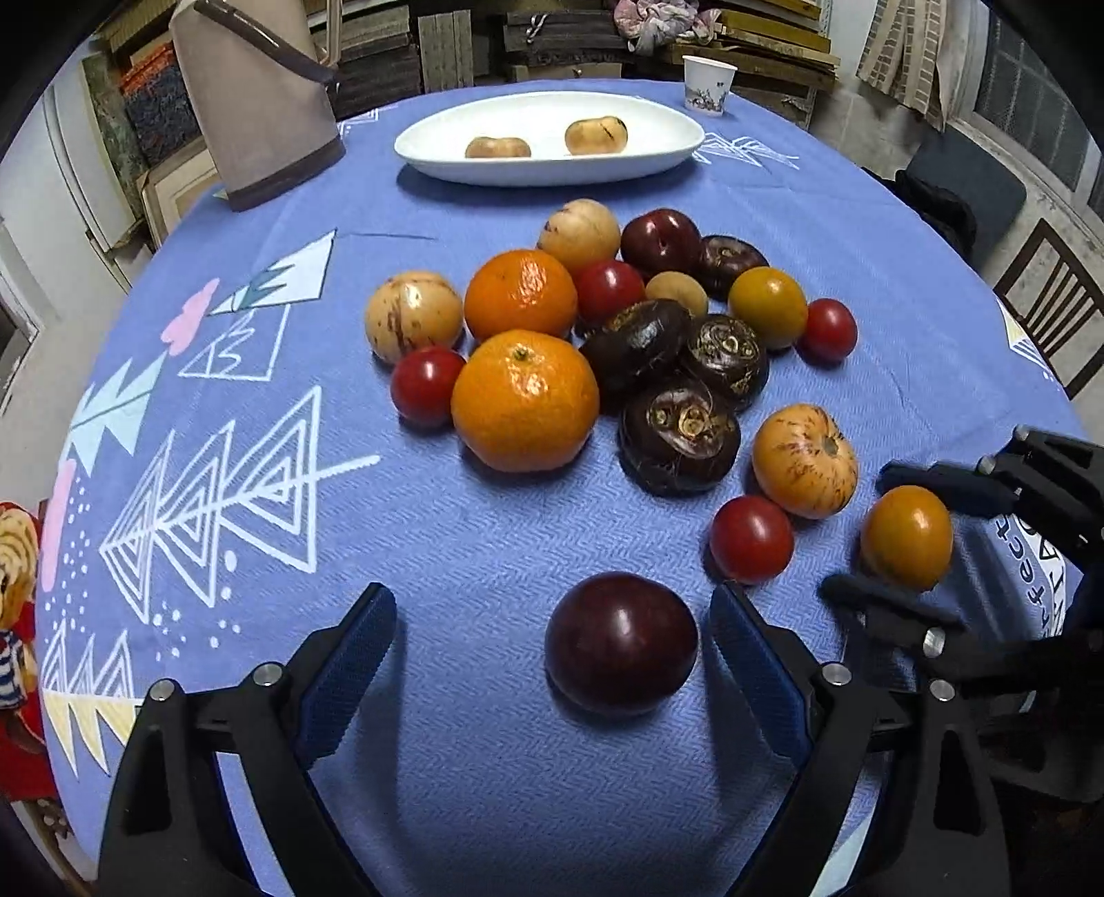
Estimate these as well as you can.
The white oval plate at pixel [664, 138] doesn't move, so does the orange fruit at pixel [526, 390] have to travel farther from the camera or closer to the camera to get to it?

farther

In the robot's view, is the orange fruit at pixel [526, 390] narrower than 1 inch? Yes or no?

no

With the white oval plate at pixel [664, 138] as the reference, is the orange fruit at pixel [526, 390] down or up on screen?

down

